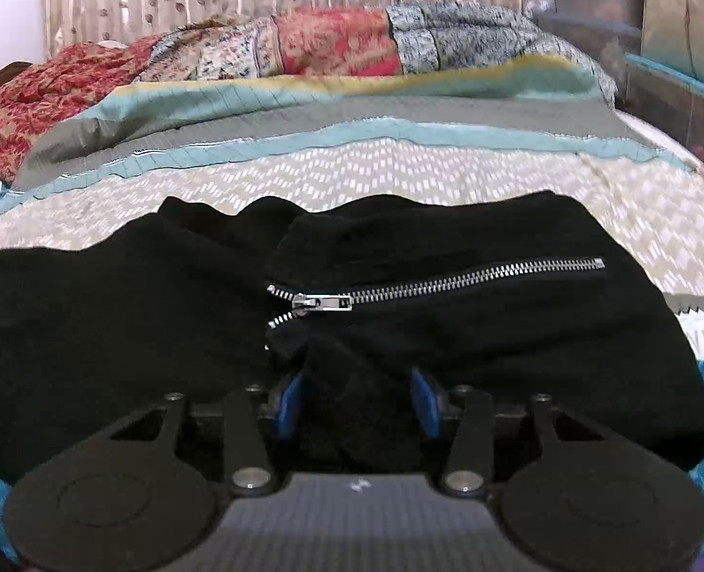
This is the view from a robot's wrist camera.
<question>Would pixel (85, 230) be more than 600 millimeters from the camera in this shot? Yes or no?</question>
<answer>no</answer>
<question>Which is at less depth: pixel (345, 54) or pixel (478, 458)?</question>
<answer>pixel (478, 458)</answer>
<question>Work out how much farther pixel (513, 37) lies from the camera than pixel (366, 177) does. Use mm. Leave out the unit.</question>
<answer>241</answer>
